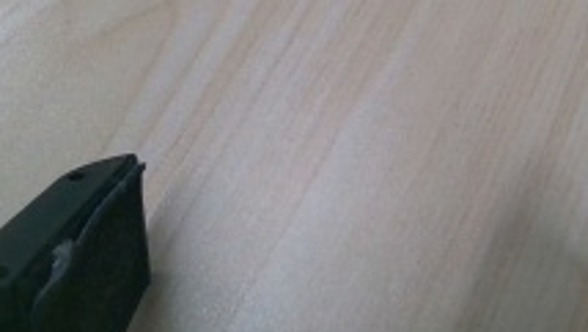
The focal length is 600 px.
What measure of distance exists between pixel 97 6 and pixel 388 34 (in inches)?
2.55

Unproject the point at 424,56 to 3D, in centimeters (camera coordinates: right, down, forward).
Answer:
(2.8, -2.3, 12.5)

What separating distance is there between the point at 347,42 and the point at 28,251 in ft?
0.27

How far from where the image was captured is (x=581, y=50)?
0.12 meters

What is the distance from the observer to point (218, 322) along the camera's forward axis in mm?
101

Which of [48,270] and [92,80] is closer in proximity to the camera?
[48,270]

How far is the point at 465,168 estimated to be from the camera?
0.11 meters

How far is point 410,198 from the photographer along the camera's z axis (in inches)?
4.33

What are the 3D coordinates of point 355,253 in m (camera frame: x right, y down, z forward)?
(0.011, 0.015, 0.106)

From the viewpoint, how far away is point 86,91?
0.12 metres

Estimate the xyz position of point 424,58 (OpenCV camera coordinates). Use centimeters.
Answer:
(2.8, -2.3, 12.4)

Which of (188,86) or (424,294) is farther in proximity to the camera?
(188,86)

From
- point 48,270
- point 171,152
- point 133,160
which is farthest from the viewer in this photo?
point 171,152

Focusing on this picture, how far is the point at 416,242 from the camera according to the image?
106 millimetres

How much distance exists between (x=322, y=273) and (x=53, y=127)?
0.199 ft

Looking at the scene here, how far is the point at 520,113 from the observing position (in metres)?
0.12

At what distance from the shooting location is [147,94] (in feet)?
0.40

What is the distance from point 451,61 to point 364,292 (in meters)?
0.05

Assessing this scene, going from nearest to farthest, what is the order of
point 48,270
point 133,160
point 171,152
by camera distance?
point 48,270 < point 133,160 < point 171,152

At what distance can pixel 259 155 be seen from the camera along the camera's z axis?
11.5 cm

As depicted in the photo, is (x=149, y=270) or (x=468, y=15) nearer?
(x=149, y=270)

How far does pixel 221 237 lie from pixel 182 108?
0.03 m
